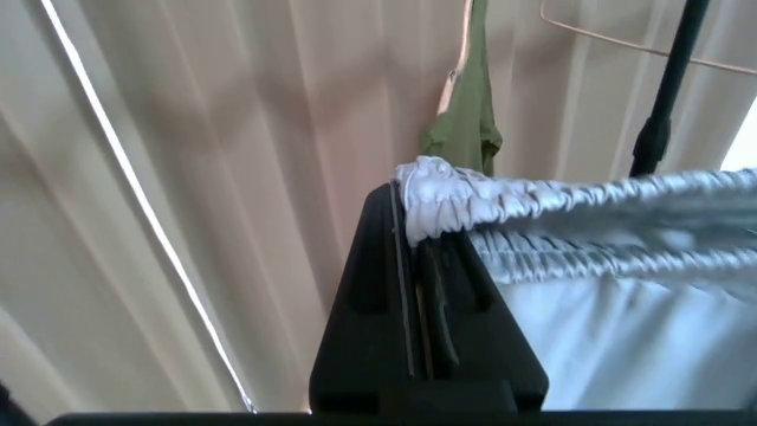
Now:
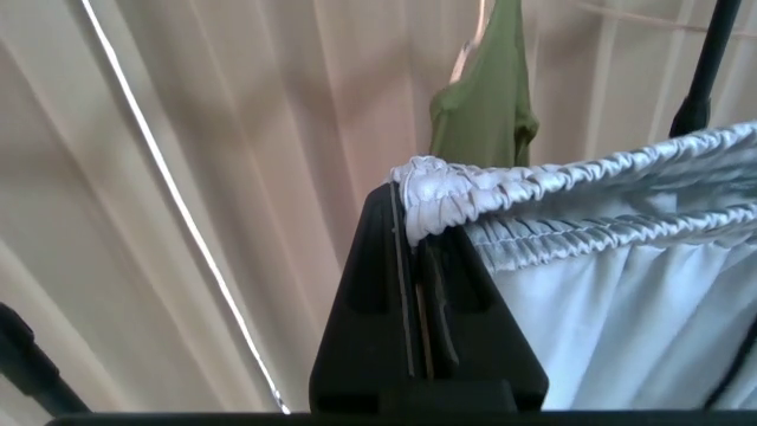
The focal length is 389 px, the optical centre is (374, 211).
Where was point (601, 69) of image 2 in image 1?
[573, 82]
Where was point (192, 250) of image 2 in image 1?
[159, 255]
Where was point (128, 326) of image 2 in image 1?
[89, 332]
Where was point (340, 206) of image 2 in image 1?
[313, 212]
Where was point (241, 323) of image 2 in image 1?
[211, 329]
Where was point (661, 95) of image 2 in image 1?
[629, 108]
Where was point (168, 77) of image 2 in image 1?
[135, 78]
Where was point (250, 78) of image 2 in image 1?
[222, 82]
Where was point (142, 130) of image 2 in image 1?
[106, 133]
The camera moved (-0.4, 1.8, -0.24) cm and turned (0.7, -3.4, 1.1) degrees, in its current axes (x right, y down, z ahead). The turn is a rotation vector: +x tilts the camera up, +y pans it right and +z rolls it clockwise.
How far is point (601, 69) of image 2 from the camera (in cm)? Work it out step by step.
In image 1: (573, 82)
Lens distortion: small
With the camera's turn undone = (573, 82) rotated by (-0.7, 3.4, -1.1) degrees = (600, 79)
Disparity in y = 79 - 69 = 10 px
Pixels from centre = 79 - 211 = -132 px
Depth = (focal length * move down - pixels from centre * move ahead) / disparity = (389 * 1.8 - (-132) * (-0.24)) / 10 = (700.2 - 31.68) / 10 = 668.52 / 10 = 66.9 cm
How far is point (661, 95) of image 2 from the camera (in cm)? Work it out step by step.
In image 1: (629, 108)
Lens distortion: small
With the camera's turn undone = (629, 108) rotated by (-0.7, 3.4, -1.1) degrees = (660, 104)
Disparity in y = 104 - 95 = 9 px, too small to triangulate
Depth by eye: about 74.9 cm
